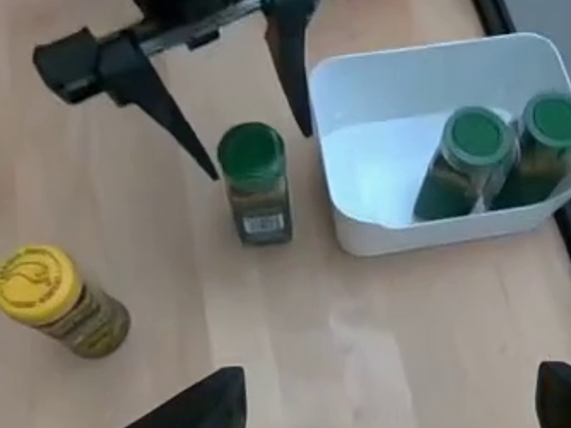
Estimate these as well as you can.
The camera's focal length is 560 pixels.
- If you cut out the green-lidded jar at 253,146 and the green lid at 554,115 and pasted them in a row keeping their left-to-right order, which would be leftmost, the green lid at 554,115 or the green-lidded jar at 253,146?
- the green-lidded jar
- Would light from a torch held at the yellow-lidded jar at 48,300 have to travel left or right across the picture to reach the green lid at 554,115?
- right
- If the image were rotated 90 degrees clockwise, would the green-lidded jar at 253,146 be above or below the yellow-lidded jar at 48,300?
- below
